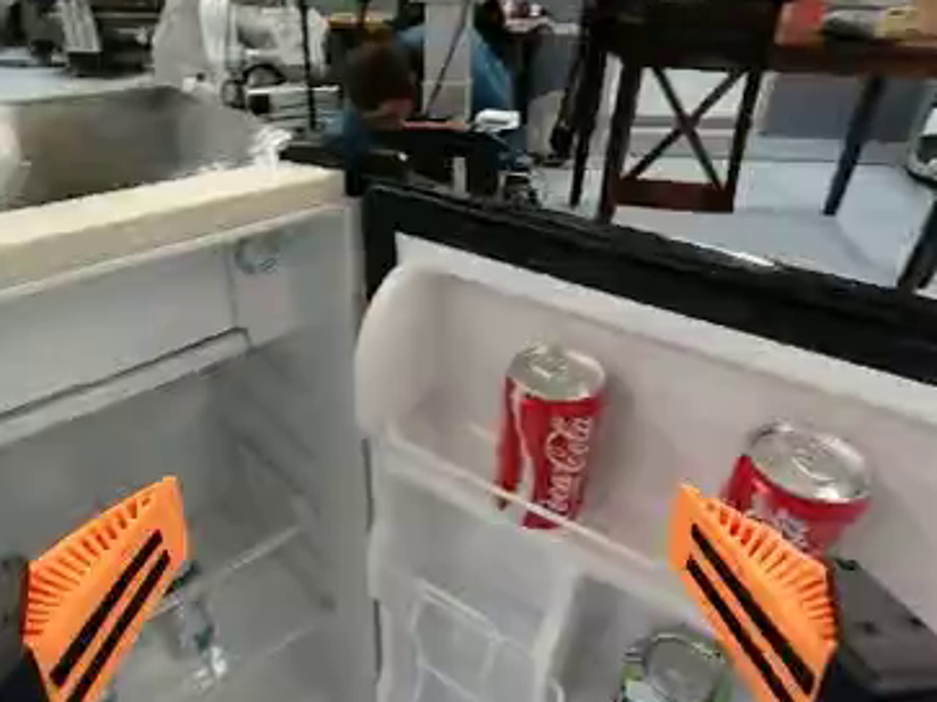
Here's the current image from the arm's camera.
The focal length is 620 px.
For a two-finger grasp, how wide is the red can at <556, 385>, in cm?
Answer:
Around 4.9 cm across.
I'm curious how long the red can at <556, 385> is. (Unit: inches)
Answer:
About 3.6 in, I think.
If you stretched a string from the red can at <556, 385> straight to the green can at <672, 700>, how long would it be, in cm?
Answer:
Straight line: 21.3 cm.
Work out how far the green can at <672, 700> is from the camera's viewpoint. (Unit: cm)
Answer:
Maybe 37.5 cm.
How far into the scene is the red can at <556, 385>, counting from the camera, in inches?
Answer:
13.3 in or so.
